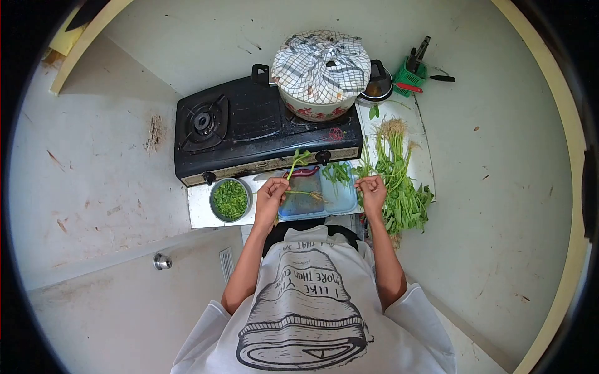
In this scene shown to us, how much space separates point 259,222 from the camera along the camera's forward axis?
1.460 feet

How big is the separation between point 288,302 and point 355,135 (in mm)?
531

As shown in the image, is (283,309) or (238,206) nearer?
(283,309)

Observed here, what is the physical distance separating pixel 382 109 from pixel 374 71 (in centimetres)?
31.3

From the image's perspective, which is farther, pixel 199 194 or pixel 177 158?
pixel 199 194

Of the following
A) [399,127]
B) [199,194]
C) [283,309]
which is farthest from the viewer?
[199,194]

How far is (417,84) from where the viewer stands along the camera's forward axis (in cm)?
60.9

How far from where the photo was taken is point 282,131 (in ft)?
1.984

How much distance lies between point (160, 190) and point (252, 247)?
0.445 m

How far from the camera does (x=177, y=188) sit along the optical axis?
666 mm

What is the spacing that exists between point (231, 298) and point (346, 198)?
512mm

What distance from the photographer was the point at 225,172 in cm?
65.7

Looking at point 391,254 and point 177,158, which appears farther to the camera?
point 177,158

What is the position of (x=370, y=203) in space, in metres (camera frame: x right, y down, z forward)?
(0.188, 0.027, 0.524)

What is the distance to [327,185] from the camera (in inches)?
27.93

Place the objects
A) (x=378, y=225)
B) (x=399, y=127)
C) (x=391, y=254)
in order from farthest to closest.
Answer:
(x=399, y=127) > (x=378, y=225) > (x=391, y=254)

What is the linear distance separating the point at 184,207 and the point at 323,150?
0.613 m

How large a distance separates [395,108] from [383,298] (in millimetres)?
745

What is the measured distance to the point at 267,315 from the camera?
25.0 centimetres

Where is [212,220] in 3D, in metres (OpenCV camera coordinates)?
(-0.384, 0.110, 0.737)

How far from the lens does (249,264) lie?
0.419 m

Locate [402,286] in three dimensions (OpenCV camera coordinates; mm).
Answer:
(249, 233, 398)

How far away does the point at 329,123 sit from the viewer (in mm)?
593
